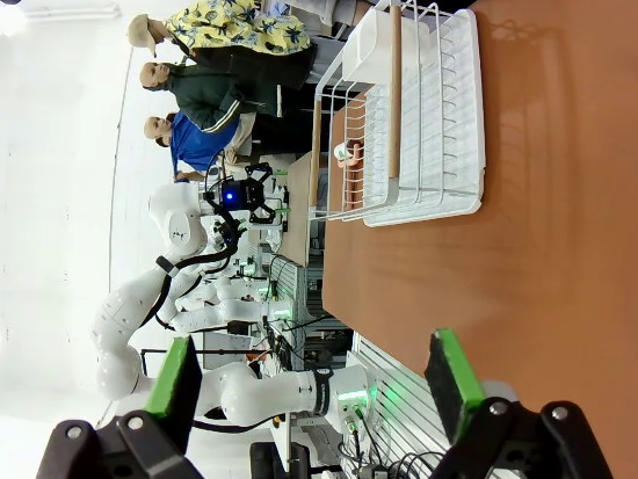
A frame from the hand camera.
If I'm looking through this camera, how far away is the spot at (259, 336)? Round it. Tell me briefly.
Close to 2.4 meters.
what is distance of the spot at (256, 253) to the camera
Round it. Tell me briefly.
Maybe 2.9 meters.
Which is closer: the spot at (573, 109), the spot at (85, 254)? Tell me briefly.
The spot at (573, 109).
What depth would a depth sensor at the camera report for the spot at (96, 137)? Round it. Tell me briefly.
Maybe 3.1 meters.
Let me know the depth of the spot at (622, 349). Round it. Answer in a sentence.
It's 0.3 meters away.
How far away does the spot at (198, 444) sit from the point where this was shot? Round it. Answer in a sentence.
It's about 2.9 meters away.
